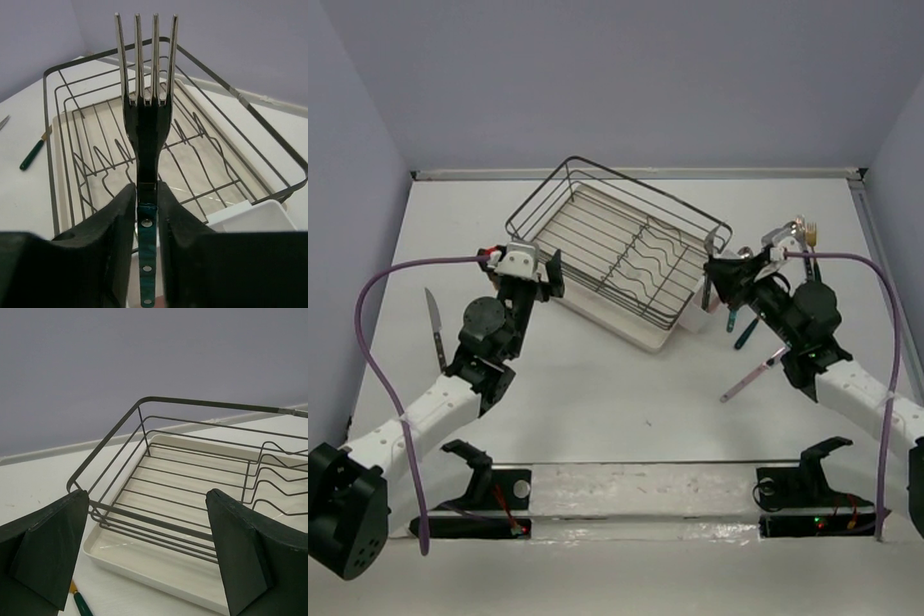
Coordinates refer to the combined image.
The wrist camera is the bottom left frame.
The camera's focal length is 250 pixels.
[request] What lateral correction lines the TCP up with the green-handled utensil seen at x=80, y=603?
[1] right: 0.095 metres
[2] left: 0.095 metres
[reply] 2
